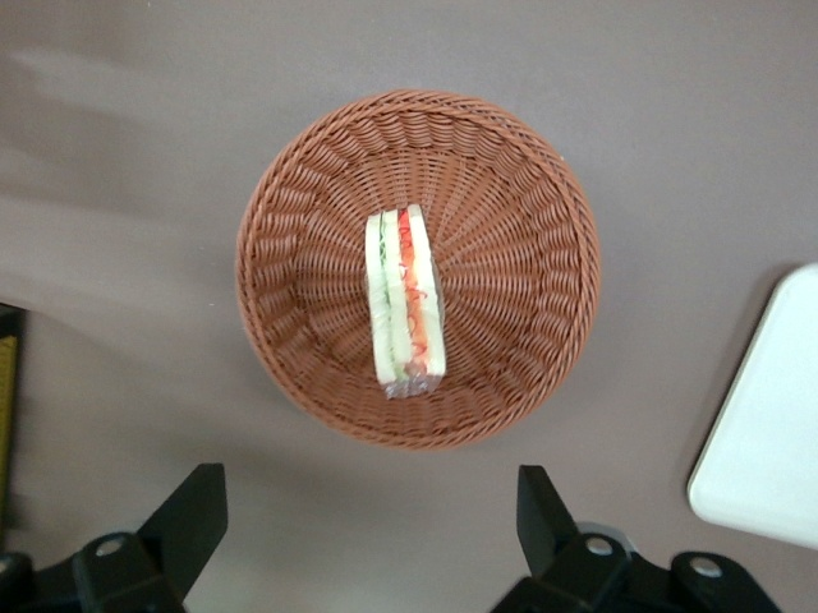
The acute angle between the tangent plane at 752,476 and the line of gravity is 89°.
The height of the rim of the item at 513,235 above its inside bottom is 1.8 inches.
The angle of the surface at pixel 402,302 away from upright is 50°.
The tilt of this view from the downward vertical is 13°.
